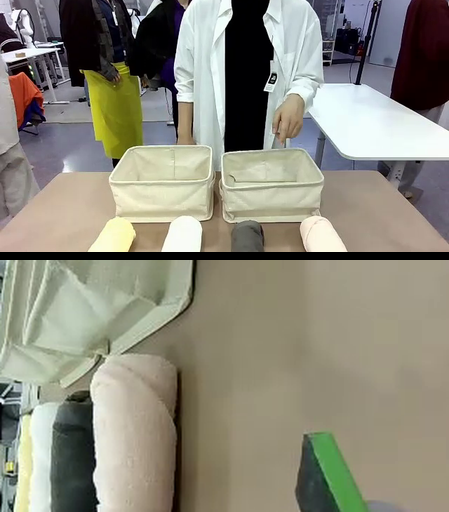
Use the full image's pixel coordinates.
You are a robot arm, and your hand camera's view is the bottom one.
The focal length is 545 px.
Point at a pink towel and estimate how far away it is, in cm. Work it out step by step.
Location: (130, 473)
Edges: (95, 479), (173, 482)
Size in the image = √((173 - 95)² + (482 - 479)²) = 78 px
True size ≈ 6.6 cm
Distance = focal length × true size / size in the image = 545 × 6.6 / 78 = 46.1 cm
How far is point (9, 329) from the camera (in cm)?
73.3
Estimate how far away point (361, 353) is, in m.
0.274
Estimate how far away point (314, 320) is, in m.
0.319
